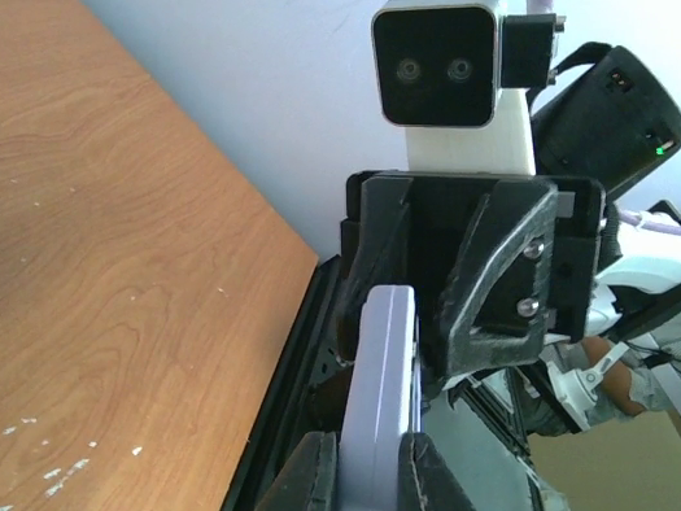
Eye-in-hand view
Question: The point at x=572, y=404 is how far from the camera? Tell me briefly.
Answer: I'd estimate 53.0 inches.

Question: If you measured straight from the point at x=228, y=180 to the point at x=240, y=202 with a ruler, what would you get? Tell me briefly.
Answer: I get 1.3 inches.

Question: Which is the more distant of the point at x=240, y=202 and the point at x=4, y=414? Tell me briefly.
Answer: Probably the point at x=240, y=202.

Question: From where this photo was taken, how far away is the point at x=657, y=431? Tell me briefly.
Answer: It's about 108.5 inches away.

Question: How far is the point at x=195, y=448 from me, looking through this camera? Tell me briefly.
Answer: 15.5 inches from the camera.

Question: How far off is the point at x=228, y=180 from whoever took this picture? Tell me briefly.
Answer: Roughly 26.5 inches from the viewpoint.

